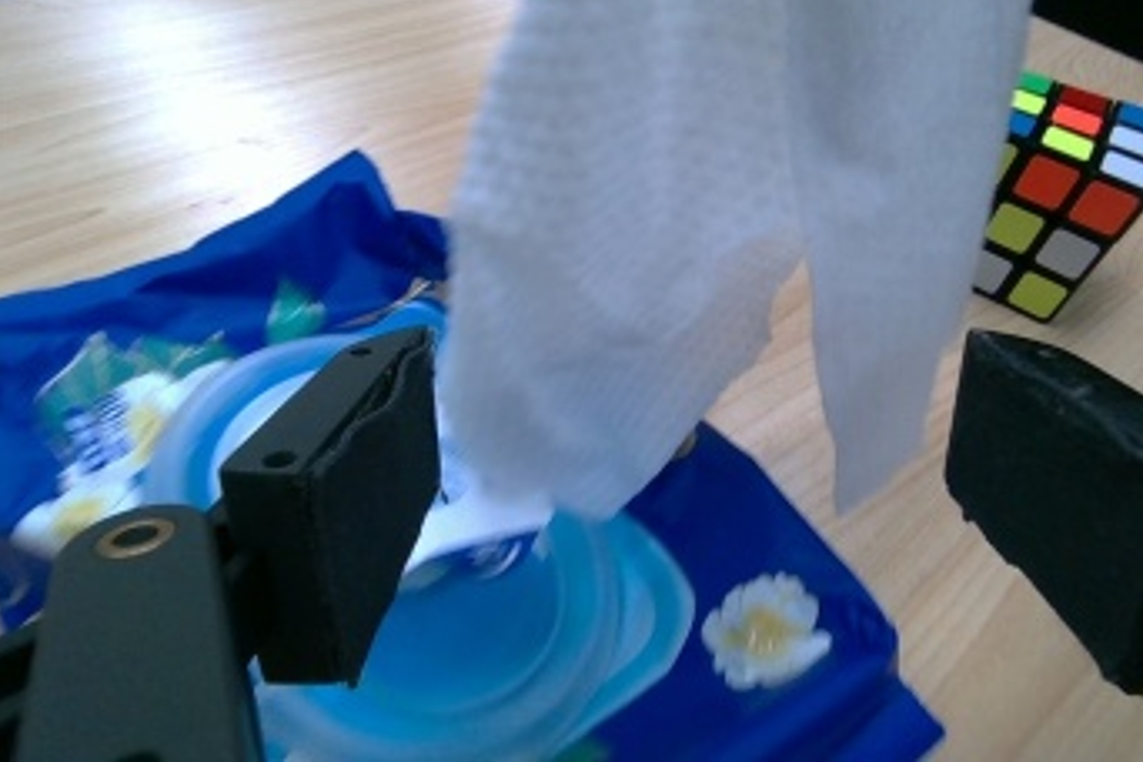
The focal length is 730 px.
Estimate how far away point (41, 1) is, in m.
0.336
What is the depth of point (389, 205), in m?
0.201
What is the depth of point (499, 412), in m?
0.132
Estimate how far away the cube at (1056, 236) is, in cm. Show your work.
Physical size ~ 7.7 cm
Opposite edges: (1033, 316), (1099, 95)
Size in the image = sqrt((1099 - 1033)**2 + (316 - 95)**2) = 231 px
Distance from the camera = focal length * physical size / size in the image = 730 * 7.7 / 231 = 24.3 cm
